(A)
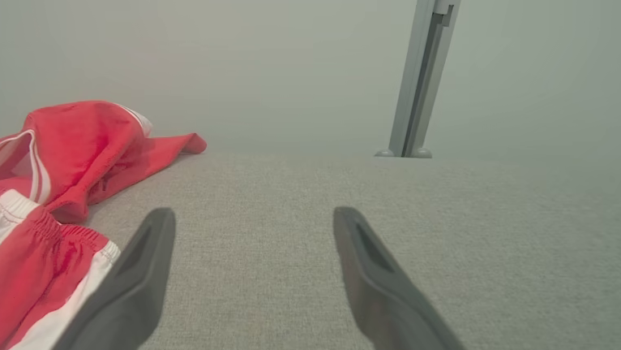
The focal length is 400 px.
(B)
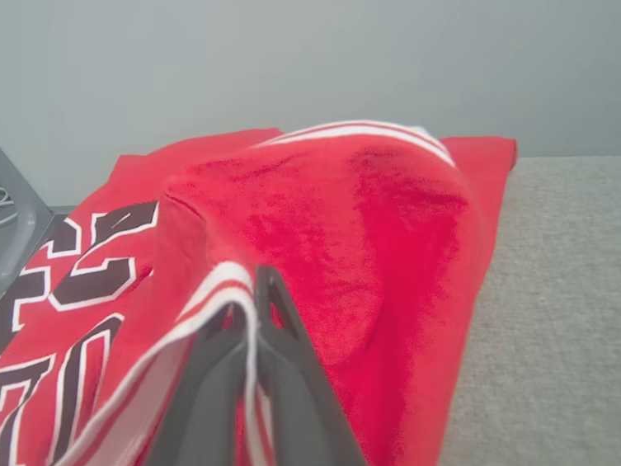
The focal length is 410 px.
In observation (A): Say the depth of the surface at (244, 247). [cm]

about 29.0 centimeters

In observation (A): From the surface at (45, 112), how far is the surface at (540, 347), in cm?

about 40.3 centimeters

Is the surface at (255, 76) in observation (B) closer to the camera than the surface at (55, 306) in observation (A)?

no

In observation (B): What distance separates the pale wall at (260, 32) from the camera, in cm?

about 42.8 centimeters

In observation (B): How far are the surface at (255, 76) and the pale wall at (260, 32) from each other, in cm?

about 5.4 centimeters

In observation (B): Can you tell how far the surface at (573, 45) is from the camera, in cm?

about 43.5 centimeters

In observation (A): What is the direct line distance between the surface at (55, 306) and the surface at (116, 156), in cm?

about 15.2 centimeters

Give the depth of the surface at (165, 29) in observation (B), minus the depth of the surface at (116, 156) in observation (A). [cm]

9.5 centimeters

